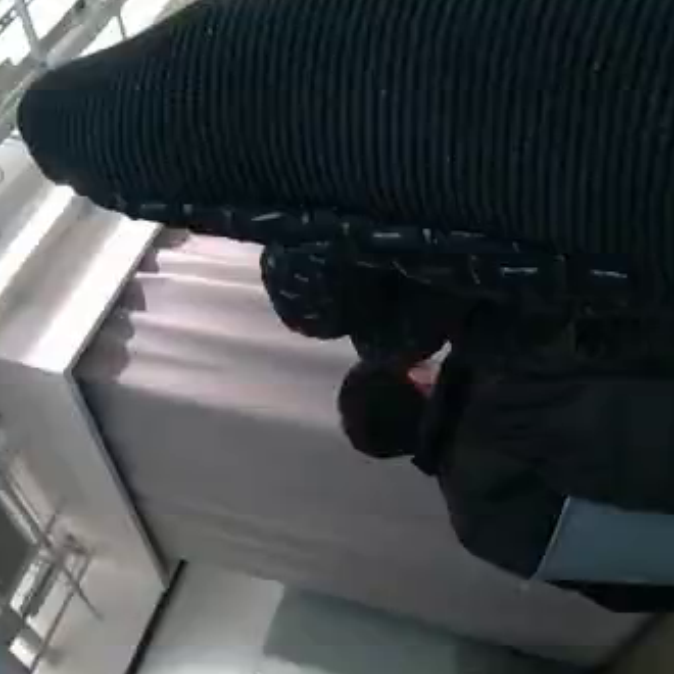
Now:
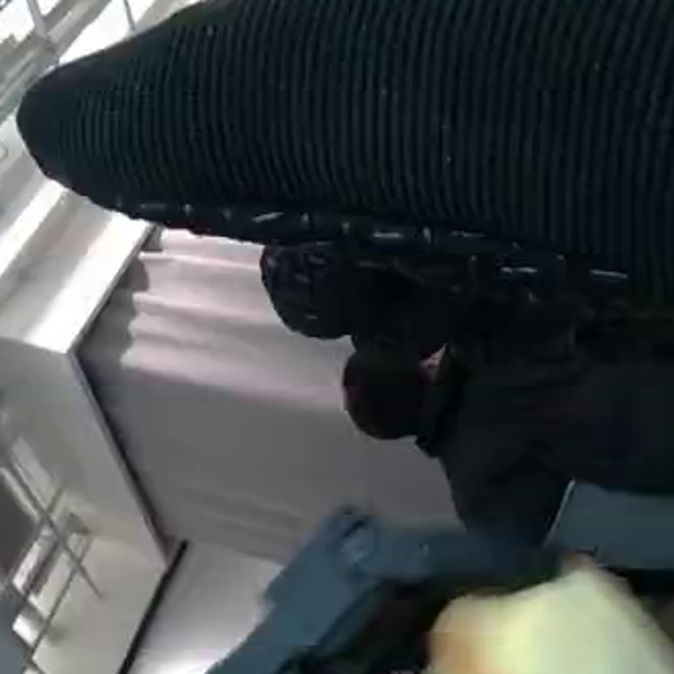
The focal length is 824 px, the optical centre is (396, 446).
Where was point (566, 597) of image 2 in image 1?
moved
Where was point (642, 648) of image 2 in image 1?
moved
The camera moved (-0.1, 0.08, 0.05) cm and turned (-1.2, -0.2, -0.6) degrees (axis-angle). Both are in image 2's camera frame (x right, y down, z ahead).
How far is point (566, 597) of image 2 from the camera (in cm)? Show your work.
Match in image 1: it moved, so can't triangulate
Depth by eye ≈ 15.2 cm
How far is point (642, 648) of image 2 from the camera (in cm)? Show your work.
Match in image 1: it moved, so can't triangulate
Depth by eye ≈ 15.1 cm
